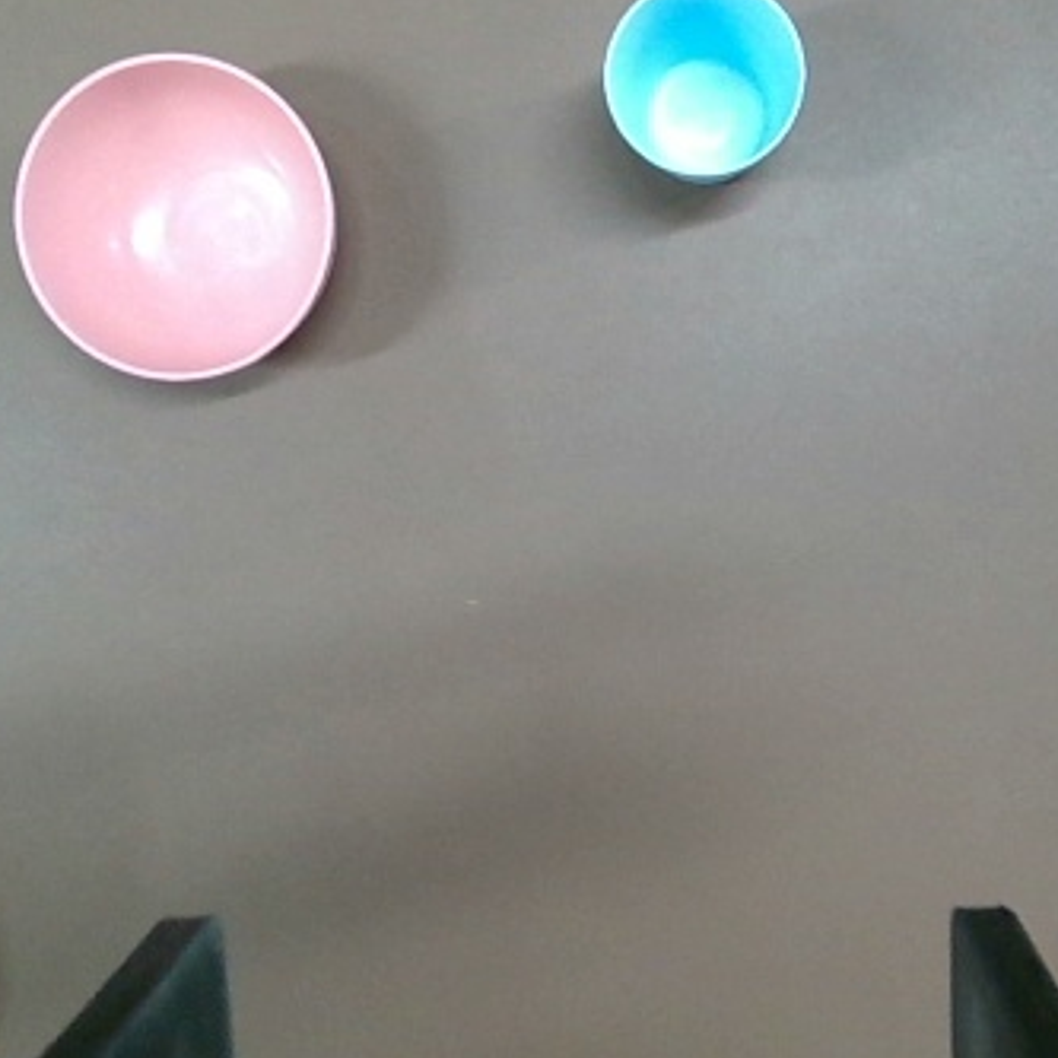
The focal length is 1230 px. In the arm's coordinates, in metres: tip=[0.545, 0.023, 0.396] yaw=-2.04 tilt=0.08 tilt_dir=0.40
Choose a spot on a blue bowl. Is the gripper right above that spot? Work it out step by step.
Blue bowl: at (706, 68)
Where the gripper would land: (694, 551)
Gap right in the picture ~ 0.008 m
Gap up in the picture ~ 0.212 m
Picture right, in the arm's axes = (cos(yaw), sin(yaw)) = (cos(-2.04), sin(-2.04)) = (-0.452, -0.892)
Picture up, in the arm's axes = (-sin(yaw), cos(yaw)) = (0.892, -0.452)
Move = gap right * picture right + gap up * picture up = 0.008 * (-0.452, -0.892) + 0.212 * (0.892, -0.452) = (0.185, -0.103) m
New position = tip + move = (0.545, 0.023) + (0.185, -0.103) = (0.730, -0.080) m
Distance to move = sqrt(0.185**2 + (-0.103)**2) = 0.212 m
Lined up (within 0.02 m)? 0.212 >= 0.02, so no
